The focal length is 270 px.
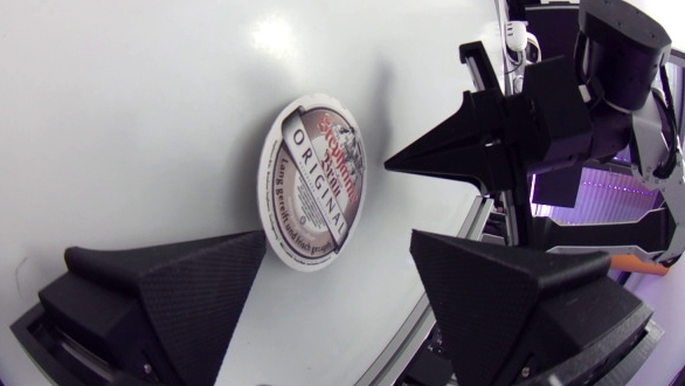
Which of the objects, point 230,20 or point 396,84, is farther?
point 396,84

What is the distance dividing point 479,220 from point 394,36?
0.364 m

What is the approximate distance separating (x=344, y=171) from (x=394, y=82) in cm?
9.9

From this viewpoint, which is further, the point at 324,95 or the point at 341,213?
the point at 341,213

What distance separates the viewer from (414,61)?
22.5 cm

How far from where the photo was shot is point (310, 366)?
0.626 ft

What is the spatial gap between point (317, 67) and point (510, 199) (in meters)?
0.149

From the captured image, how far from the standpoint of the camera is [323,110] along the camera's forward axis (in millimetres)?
137

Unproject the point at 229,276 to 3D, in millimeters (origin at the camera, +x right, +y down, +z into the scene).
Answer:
(-38, 29, 82)

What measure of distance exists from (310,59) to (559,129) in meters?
0.137

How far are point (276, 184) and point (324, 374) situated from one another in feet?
0.659

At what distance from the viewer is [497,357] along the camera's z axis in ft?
0.171

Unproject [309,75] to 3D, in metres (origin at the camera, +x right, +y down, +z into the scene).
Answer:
(-0.019, -0.066, 0.139)

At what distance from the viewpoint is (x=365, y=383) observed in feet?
0.865

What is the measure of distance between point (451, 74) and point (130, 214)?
0.363 metres

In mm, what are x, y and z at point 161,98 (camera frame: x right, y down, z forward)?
(-73, -36, 84)

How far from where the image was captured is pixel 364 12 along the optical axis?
0.530 ft

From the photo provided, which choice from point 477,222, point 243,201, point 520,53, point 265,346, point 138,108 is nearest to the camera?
point 138,108

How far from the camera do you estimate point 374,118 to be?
0.629 feet

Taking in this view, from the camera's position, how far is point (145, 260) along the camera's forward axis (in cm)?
4.9

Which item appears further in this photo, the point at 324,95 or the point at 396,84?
the point at 396,84

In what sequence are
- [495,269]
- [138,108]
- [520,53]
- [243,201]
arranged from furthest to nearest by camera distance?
1. [520,53]
2. [243,201]
3. [138,108]
4. [495,269]

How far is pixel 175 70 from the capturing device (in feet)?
0.280
